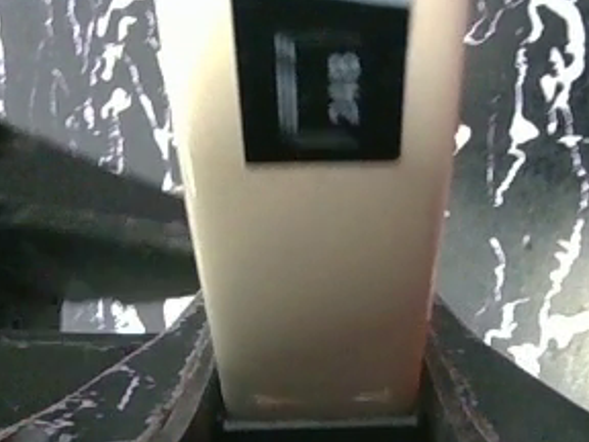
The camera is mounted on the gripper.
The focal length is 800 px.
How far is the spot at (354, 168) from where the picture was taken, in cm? The depth is 7.5cm.
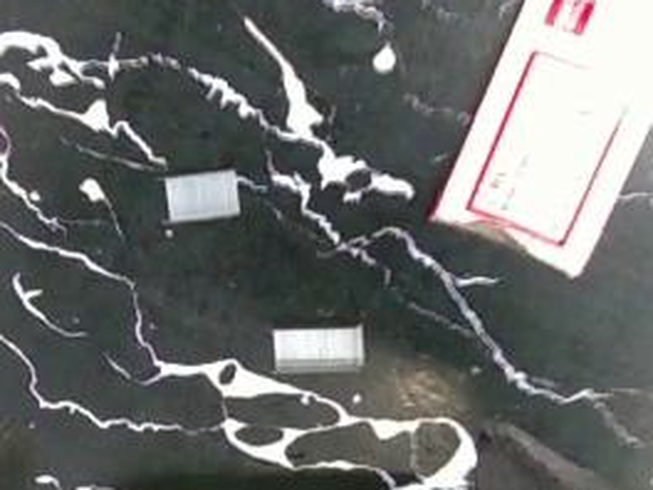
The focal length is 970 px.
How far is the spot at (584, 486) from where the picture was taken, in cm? The depth is 11.5cm.
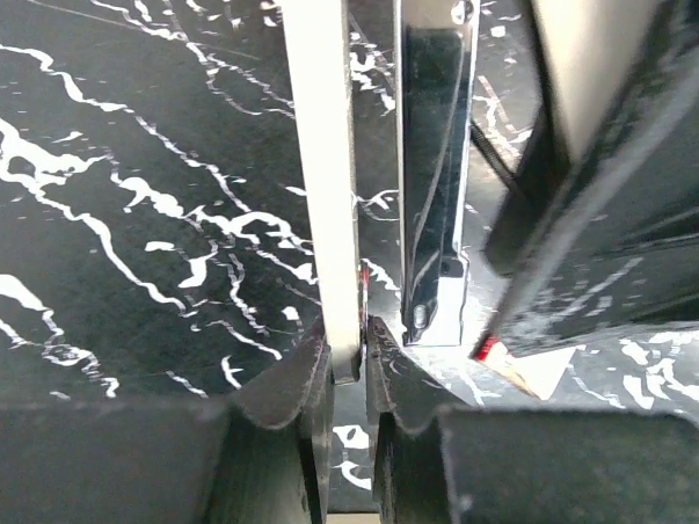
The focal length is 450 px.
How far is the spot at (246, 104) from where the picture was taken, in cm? The depth is 22.1cm.
